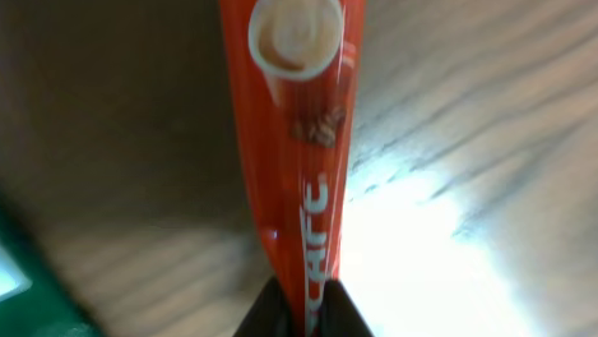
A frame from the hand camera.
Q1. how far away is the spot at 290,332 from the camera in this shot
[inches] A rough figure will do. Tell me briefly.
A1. The estimated depth of the spot at 290,332 from the camera is 3 inches.

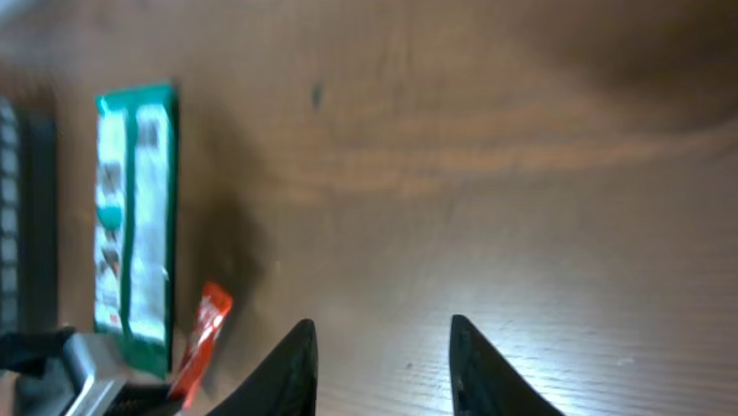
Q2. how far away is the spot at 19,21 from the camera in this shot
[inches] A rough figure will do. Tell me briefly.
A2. The estimated depth of the spot at 19,21 from the camera is 24 inches.

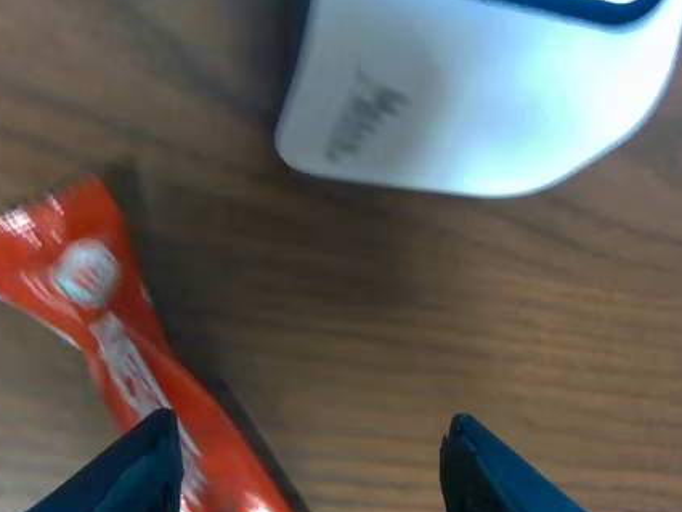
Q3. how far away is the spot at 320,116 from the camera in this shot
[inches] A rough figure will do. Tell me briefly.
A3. The estimated depth of the spot at 320,116 from the camera is 5 inches.

